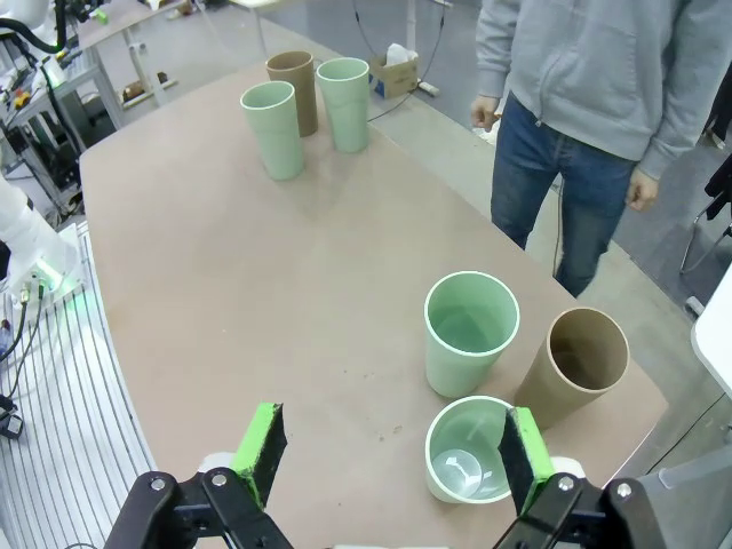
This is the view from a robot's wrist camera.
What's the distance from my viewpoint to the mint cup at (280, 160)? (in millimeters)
670 mm.
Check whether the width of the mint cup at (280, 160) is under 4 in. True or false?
True.
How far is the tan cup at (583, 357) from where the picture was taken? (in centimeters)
39.3 cm.
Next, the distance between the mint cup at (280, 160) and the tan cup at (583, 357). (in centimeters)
55.4 cm.
